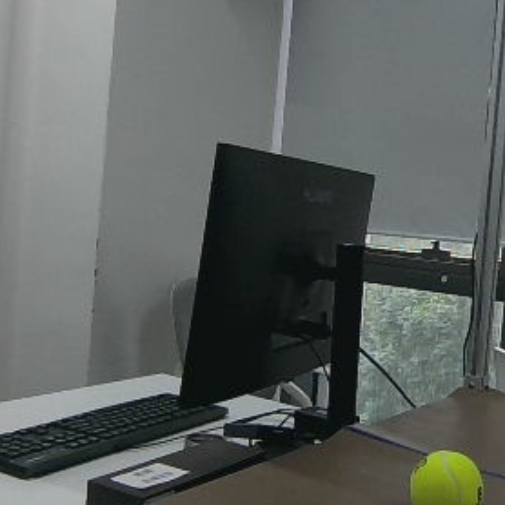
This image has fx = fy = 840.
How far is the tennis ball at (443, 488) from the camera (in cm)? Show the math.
Real size ≈ 6.6 cm
Edge pixels: (411, 488), (482, 488)
Size in pixels = 482 − 411 = 71 px
Depth = focal length × real size ÷ size in pixels = 840 × 6.6 ÷ 71 = 78.1 cm
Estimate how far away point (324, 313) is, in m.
1.283
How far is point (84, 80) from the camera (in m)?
2.224
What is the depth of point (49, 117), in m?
2.272
